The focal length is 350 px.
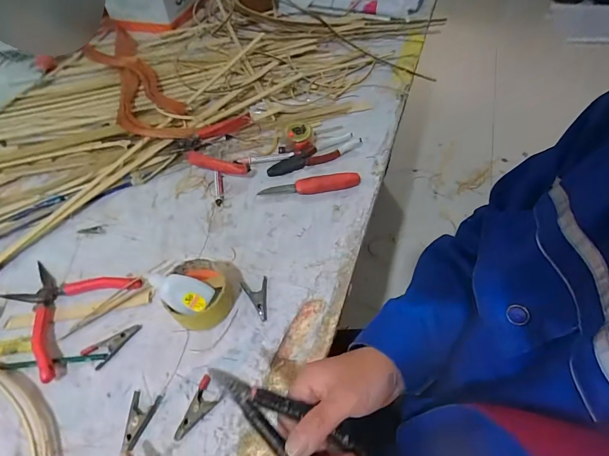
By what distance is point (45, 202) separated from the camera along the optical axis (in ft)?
1.94

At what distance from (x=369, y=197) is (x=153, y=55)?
2.226 ft

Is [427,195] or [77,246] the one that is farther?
[427,195]

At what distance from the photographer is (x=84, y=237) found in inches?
21.49

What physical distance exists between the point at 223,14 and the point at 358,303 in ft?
3.53

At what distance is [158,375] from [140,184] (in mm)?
340

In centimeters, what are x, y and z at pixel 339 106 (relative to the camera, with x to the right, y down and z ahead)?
(7.3, -25.5, 73.6)

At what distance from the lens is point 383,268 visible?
1440mm

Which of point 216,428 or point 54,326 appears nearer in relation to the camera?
point 216,428

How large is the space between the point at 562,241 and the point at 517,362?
0.315 ft

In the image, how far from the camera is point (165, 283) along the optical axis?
1.365 feet

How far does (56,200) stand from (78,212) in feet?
0.17

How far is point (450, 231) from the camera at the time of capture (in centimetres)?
157.7

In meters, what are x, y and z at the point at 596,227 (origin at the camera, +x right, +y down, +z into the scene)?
(0.194, 0.000, 0.233)

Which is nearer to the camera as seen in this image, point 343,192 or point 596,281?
point 596,281

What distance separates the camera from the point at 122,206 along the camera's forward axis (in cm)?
58.8

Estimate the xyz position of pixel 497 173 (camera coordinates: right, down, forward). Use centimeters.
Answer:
(96.0, -27.3, 173.9)

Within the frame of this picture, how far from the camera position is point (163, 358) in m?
0.43

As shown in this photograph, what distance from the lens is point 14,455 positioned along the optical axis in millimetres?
373

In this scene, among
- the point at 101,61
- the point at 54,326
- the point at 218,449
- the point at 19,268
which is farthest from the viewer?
the point at 101,61

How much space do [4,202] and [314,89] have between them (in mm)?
622

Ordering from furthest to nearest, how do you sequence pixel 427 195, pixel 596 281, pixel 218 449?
pixel 427 195
pixel 218 449
pixel 596 281

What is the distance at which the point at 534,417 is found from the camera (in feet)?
0.65
